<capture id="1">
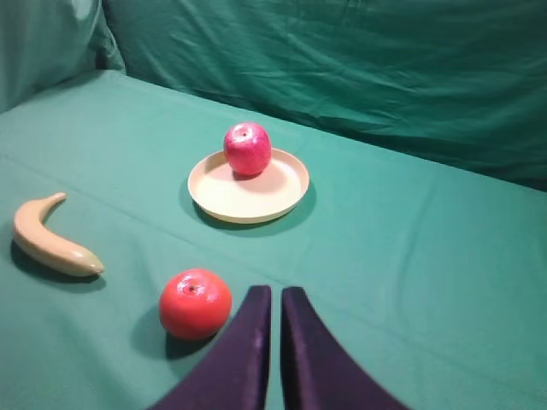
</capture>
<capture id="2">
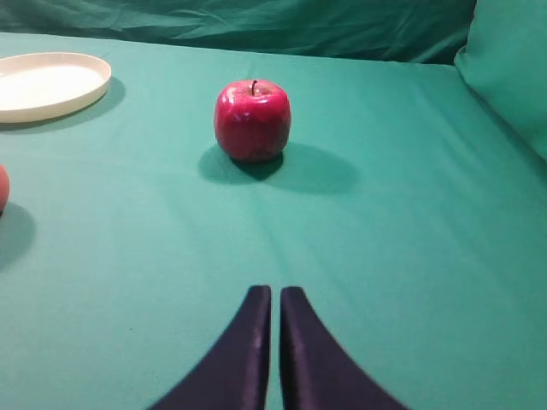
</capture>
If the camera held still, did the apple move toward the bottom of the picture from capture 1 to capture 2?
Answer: no
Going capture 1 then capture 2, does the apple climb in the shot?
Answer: yes
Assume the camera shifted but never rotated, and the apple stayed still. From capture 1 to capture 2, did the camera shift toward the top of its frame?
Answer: no
